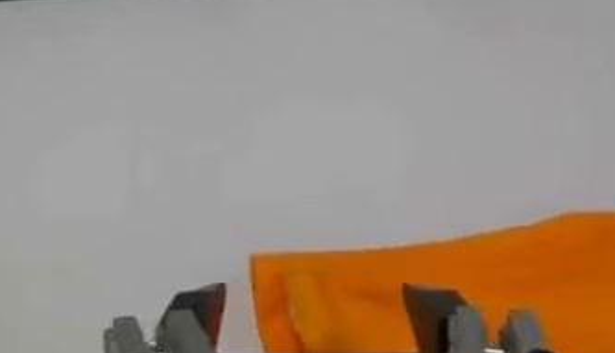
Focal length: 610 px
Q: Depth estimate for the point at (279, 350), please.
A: 27.3 centimetres
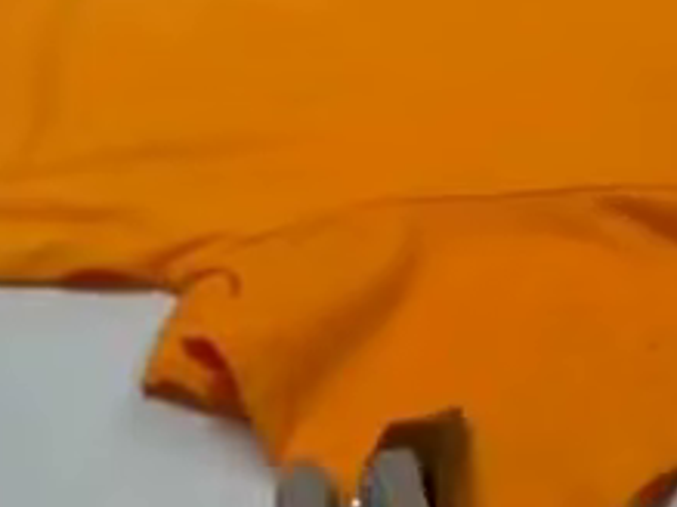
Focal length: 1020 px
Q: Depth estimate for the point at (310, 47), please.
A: 39.1 centimetres
